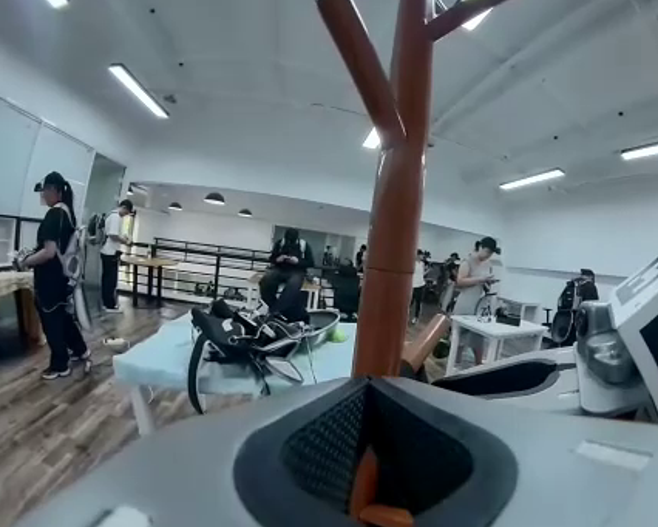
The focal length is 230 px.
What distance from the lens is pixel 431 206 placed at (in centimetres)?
454.6

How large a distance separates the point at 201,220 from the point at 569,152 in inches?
303.20

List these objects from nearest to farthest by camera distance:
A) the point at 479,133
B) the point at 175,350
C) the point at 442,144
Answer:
the point at 175,350, the point at 479,133, the point at 442,144

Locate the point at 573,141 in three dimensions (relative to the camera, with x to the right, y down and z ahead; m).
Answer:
(3.523, -1.866, 2.065)

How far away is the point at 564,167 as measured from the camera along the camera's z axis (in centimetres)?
269.6

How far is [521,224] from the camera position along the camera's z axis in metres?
4.16

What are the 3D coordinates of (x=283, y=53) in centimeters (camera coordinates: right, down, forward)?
(-67.2, -262.3, 237.4)

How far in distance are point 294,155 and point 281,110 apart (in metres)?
0.82

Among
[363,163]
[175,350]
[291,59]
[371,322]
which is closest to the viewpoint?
[371,322]

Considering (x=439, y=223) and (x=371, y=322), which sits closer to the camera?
(x=371, y=322)

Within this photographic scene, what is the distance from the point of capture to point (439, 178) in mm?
4461

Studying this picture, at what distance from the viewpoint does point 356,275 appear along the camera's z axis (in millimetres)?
4141

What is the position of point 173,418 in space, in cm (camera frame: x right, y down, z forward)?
(-110.6, 104.5, 133.2)

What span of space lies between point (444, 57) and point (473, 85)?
1.862ft

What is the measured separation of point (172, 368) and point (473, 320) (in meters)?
2.41

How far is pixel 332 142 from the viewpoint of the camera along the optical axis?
13.709 feet

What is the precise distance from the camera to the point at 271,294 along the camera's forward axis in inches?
119.43

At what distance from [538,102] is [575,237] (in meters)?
2.86

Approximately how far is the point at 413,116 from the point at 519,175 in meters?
5.34

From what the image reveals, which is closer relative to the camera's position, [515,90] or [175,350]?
[175,350]

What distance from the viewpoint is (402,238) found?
13.3cm

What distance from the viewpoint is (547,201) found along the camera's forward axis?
354.8cm

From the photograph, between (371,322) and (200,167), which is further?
(200,167)
